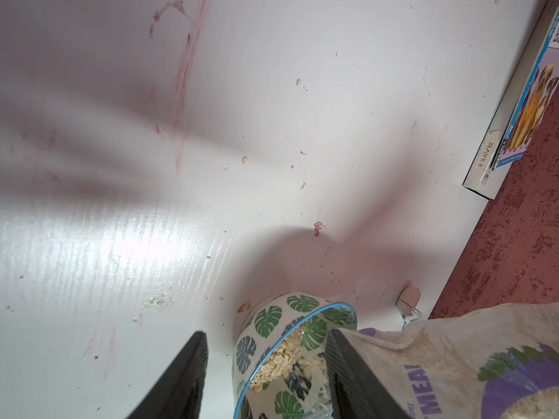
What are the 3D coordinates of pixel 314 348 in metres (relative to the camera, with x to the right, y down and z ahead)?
(0.034, 0.127, 0.232)

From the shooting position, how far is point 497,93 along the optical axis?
0.373m

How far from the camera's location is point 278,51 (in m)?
0.139

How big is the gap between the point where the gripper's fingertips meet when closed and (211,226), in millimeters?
79

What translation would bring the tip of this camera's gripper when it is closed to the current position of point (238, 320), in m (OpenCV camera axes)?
(-0.030, 0.038, 0.103)

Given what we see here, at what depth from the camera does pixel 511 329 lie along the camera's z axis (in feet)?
0.588

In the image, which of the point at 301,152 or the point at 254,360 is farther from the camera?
the point at 301,152

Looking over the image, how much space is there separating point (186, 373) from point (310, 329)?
18.3cm

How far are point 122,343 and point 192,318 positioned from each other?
44mm

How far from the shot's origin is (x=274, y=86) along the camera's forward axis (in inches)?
5.73

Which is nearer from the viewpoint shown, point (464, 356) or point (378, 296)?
point (464, 356)

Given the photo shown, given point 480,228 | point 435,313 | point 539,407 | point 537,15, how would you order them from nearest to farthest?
point 539,407 → point 537,15 → point 480,228 → point 435,313

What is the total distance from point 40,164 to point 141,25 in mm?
70

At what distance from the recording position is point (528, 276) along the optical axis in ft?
1.860

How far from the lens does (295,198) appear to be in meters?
0.189

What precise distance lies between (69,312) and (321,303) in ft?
0.496

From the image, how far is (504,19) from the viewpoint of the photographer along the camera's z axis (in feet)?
0.985

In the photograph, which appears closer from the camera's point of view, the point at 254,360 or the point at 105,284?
the point at 105,284

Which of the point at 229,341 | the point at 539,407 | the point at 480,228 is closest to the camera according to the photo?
the point at 539,407

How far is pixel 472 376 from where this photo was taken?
0.513ft

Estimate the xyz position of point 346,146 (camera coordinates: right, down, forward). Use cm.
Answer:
(5.7, -5.1, 20.6)

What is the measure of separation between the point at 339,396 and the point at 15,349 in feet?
0.502

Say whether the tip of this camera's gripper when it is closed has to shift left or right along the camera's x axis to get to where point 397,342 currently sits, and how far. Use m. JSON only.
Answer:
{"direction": "right", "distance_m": 0.093}

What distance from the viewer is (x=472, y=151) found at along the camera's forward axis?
1.301ft

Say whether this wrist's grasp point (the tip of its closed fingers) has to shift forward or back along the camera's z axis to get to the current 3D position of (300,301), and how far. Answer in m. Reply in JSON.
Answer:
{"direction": "forward", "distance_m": 0.080}

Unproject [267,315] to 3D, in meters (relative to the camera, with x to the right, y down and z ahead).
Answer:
(-0.009, 0.072, 0.170)

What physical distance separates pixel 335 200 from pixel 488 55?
11.26 inches
